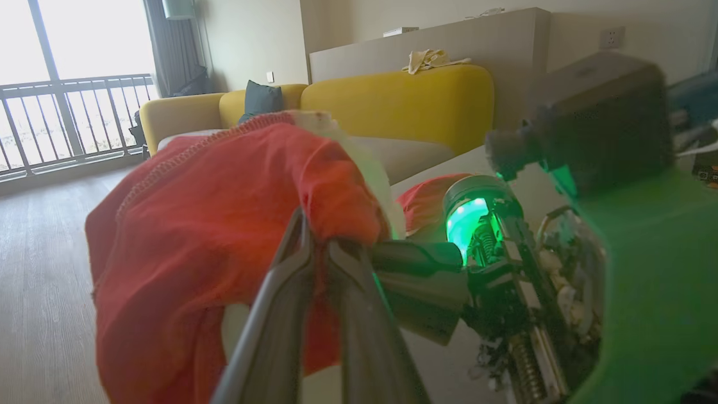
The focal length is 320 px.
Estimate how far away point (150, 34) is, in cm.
322.3
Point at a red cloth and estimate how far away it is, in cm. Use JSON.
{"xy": [187, 225], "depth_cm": 12.2}
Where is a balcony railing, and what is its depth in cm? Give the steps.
Pixel: (8, 130)
Edges: (35, 82), (45, 168)
Apparent size = √((45 - 35)² + (168 - 82)²) = 87 px
True size ≈ 77.8 cm
Distance from the camera = focal length · true size / apparent size = 320 · 77.8 / 87 = 286.2 cm
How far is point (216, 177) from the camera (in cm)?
13.6
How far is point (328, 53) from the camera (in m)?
2.159
